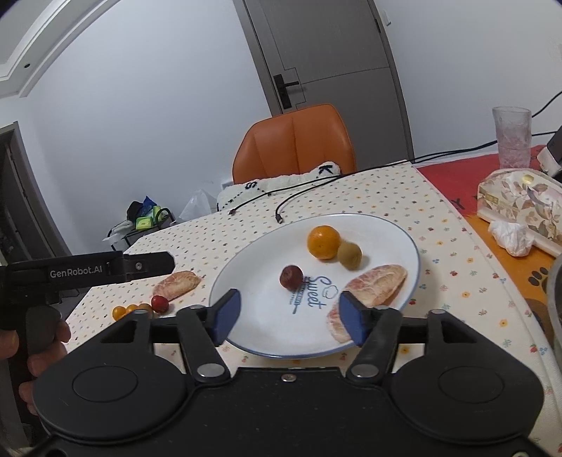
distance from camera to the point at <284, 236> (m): 0.334
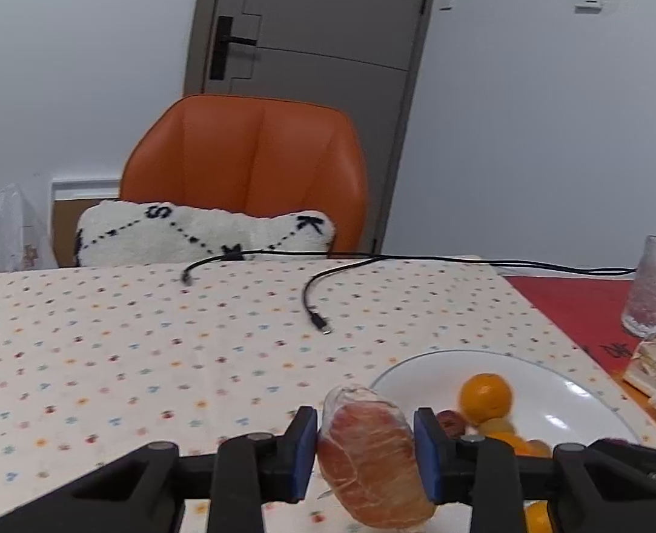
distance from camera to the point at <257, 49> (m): 1.494
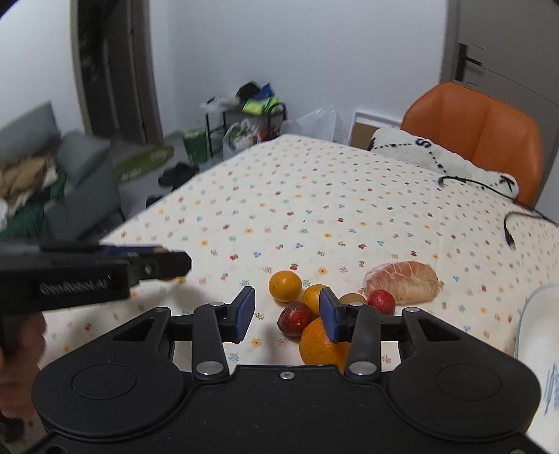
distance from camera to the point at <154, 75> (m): 1.971
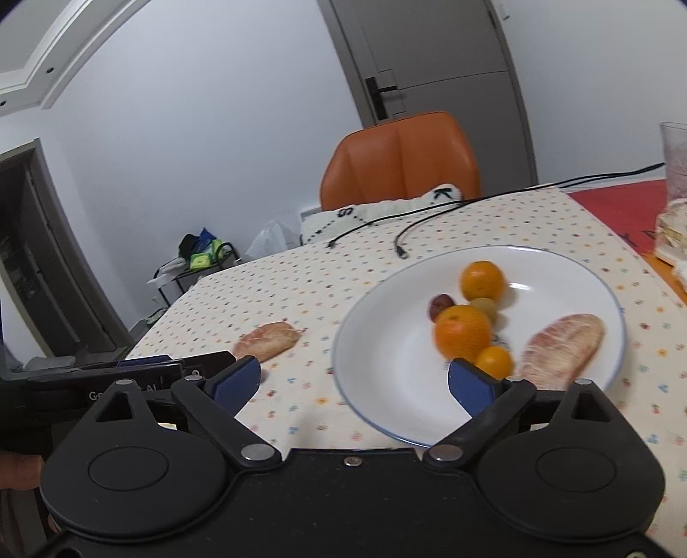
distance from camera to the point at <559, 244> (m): 0.314
